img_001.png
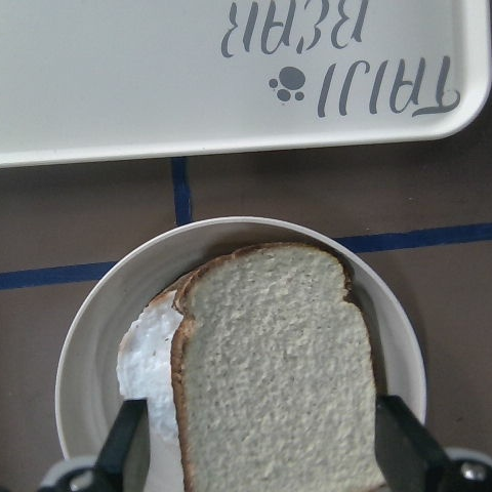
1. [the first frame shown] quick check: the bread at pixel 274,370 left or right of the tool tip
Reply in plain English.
My answer: right.
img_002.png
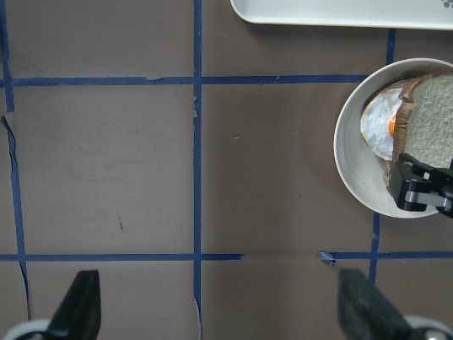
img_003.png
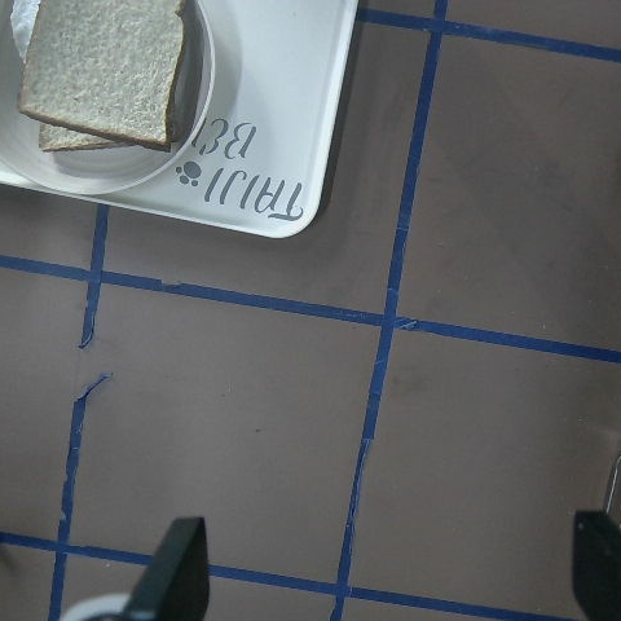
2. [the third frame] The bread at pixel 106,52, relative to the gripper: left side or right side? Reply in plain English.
Left, no doubt.
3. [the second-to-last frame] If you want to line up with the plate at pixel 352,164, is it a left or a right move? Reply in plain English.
For the plate at pixel 352,164, it's right.
